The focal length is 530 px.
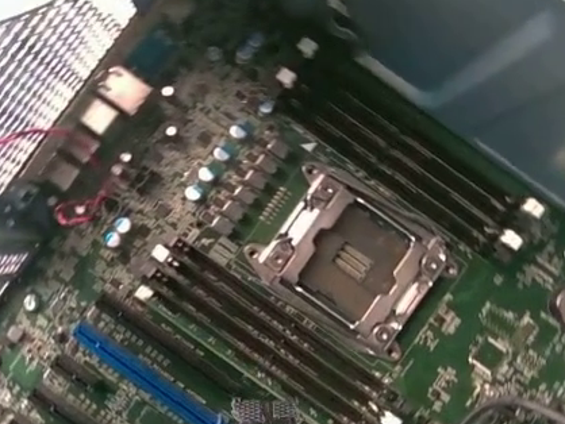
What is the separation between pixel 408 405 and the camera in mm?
282

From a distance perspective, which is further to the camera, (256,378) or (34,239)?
(256,378)

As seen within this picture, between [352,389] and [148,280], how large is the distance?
0.413 ft

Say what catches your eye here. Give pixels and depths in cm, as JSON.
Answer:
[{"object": "open socket", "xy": [350, 263], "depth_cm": 29.6}]

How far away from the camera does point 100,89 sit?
261 mm

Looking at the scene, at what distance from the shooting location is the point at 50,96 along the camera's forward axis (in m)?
0.232

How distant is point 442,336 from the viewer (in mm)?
301

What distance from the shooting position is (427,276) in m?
0.296

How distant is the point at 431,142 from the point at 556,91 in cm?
8.7

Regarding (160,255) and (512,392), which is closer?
(160,255)

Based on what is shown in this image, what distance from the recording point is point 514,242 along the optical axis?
288 mm

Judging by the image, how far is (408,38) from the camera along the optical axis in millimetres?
258

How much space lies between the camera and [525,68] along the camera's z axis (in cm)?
21.7

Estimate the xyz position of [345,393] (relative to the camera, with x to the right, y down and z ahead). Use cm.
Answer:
(3.4, 9.9, 29.2)

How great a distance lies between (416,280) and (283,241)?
0.077 meters

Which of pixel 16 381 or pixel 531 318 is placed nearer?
pixel 16 381

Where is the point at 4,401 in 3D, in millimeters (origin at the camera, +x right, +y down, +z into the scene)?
(-152, 104, 278)

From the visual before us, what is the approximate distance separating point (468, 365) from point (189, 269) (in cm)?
16.3
